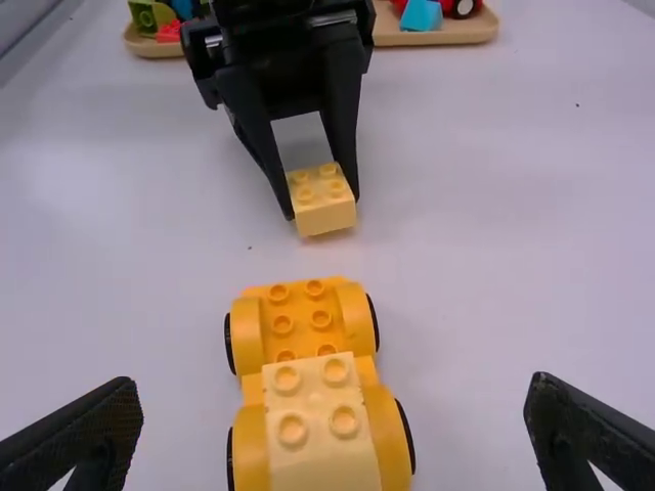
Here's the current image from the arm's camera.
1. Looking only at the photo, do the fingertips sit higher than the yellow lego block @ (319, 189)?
No.
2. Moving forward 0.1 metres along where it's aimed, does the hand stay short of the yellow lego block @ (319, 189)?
Yes
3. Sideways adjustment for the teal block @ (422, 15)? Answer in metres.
0.088 metres to the right to line up with the teal block @ (422, 15).
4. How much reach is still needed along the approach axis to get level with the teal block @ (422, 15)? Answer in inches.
The teal block @ (422, 15): 14.8 inches.
